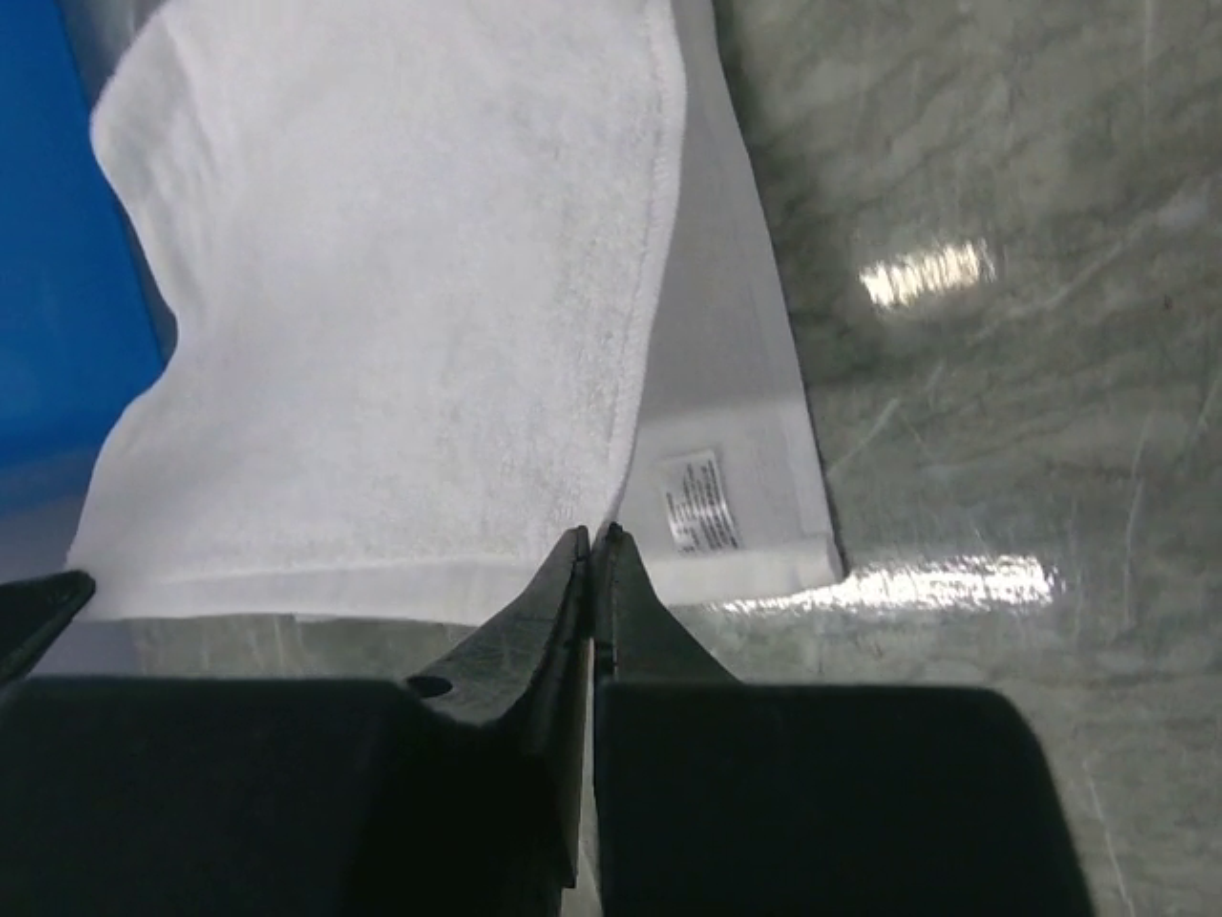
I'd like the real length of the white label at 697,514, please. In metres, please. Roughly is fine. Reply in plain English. The actual length of the white label at 697,514 is close to 0.03 m.
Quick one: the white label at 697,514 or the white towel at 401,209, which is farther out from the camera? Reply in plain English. Of the pair the white towel at 401,209 and the white label at 697,514, the one farther out is the white towel.
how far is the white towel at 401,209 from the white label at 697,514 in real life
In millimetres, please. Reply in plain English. The distance of the white label at 697,514 from the white towel at 401,209 is about 167 mm.
